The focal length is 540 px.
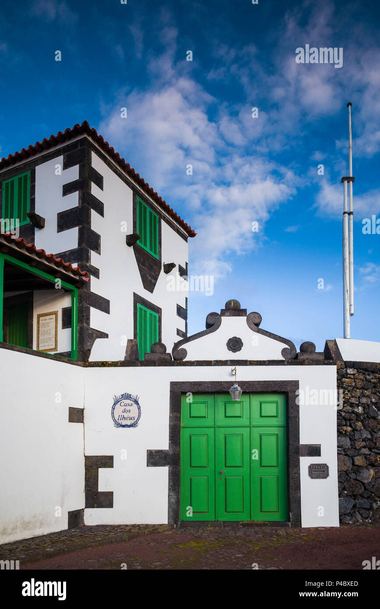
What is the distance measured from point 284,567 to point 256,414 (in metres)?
3.22

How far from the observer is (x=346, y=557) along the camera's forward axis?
6.77 meters

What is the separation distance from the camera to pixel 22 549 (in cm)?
695

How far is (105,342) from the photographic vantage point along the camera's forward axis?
9.77 m

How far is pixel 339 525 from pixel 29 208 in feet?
26.6

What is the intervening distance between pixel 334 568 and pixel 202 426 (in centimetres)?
351

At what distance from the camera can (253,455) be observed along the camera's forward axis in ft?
29.9

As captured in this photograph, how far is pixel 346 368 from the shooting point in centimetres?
929

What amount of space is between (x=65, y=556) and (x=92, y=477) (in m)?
2.29

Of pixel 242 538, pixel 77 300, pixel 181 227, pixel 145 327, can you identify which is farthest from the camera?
pixel 181 227

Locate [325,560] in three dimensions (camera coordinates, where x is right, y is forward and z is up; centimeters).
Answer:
(166, 664, -313)

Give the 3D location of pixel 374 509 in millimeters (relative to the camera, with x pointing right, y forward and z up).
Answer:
(3000, 8812, -3335)

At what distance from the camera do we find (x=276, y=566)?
20.7 feet

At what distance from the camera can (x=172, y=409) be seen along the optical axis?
921 centimetres

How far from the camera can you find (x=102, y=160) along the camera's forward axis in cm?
1066

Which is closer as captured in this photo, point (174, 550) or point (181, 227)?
point (174, 550)

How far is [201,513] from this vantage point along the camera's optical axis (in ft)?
29.6

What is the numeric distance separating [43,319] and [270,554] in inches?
218

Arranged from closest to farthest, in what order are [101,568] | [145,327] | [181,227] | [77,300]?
[101,568], [77,300], [145,327], [181,227]

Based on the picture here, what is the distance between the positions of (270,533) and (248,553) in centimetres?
141

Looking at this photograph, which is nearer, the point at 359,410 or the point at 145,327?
the point at 359,410

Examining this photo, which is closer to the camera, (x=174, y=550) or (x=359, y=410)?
(x=174, y=550)
